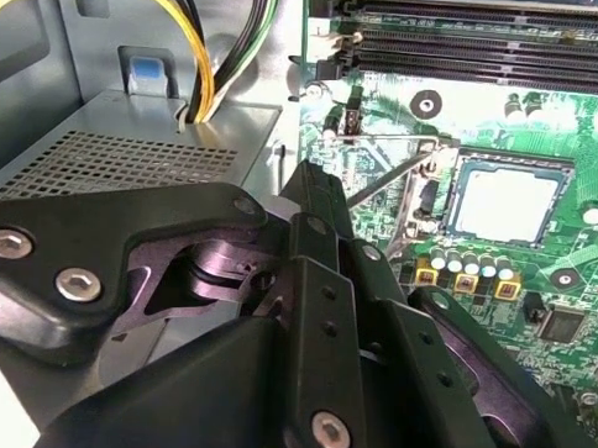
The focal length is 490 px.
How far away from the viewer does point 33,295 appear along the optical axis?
6.5 centimetres

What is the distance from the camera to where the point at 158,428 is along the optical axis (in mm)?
60

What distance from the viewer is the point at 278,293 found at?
10.0 cm

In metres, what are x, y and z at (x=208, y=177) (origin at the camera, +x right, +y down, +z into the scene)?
(-0.032, -0.016, 0.168)

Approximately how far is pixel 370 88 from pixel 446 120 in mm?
32

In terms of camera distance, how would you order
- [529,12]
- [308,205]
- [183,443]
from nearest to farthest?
[183,443]
[308,205]
[529,12]

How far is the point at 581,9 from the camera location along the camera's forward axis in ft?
0.439

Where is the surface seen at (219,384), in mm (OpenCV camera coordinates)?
(-12, 23, 70)

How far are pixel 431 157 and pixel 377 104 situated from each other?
0.103 feet

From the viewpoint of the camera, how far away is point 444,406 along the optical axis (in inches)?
3.04

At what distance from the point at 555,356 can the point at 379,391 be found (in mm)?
210

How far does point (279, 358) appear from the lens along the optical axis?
7.8 centimetres

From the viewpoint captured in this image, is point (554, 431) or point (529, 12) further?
point (529, 12)

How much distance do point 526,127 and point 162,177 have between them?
0.136m

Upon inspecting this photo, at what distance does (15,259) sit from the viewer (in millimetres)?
69

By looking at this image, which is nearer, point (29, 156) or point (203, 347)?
point (203, 347)

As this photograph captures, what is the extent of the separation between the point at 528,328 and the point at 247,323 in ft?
0.681

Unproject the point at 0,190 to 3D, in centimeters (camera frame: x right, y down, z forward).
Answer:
(-10.0, -1.1, 15.8)

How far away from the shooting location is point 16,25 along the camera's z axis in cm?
18.1

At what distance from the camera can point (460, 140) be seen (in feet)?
0.643

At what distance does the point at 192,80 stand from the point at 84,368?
0.552ft

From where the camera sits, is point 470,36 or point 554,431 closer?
point 554,431

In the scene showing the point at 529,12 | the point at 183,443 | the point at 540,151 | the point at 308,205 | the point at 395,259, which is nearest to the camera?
the point at 183,443
